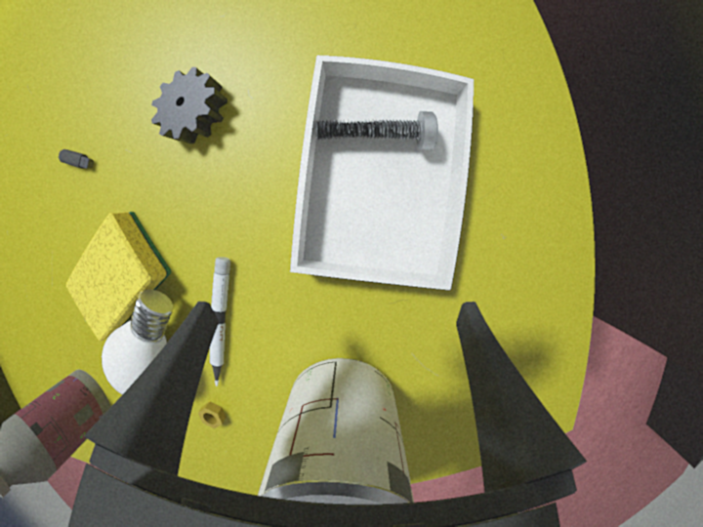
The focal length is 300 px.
Which is the closer of the two, the can at (339, 439) or the bolt at (385, 129)? -> can
Need depth of the tray at (383, 182) from the camera. [cm] Number only. -> 17.0
Which of the gear at (192, 107) and the nut at (209, 418) is at the front, depth-wise? -> gear
How much is the distance from the can at (339, 439) to the pen at (221, 313)? [cm] Number only. -> 11.3
Relative to the camera, is the surface at (610, 115) nearer than the sponge at (115, 273)? -> No
Judge whether the bulb at (137, 340) lies more than 30 cm away from the camera. -> No
Which of the surface at (377, 109) and the surface at (323, 306) is at the greater distance from the camera? -> surface at (323, 306)
depth of the pen at (221, 313)
[cm] Number only. -> 18.1
